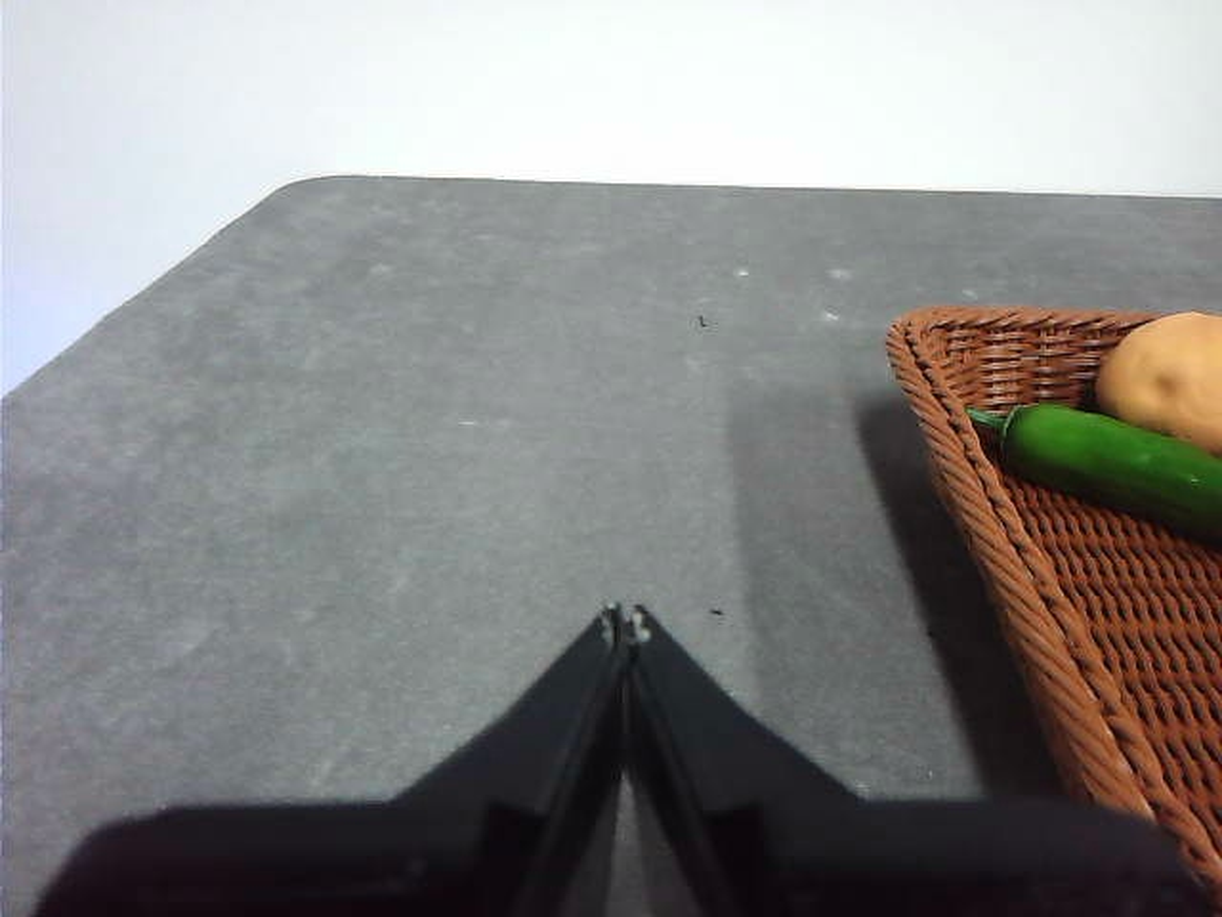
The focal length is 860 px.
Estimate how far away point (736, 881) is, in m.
0.065
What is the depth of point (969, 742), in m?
0.259
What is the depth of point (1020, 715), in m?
0.268
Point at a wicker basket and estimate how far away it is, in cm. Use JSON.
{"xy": [1110, 600], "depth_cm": 28.5}
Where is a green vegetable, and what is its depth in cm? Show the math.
Pixel: (1142, 472)
Endpoints: (1087, 497), (1113, 419)
Size in pixels = √((1113 - 1087)² + (497 - 419)²) = 82 px
Real size ≈ 3.0 cm
Distance from the camera = focal length · real size / size in pixels = 860 · 3.0 / 82 = 31.5 cm
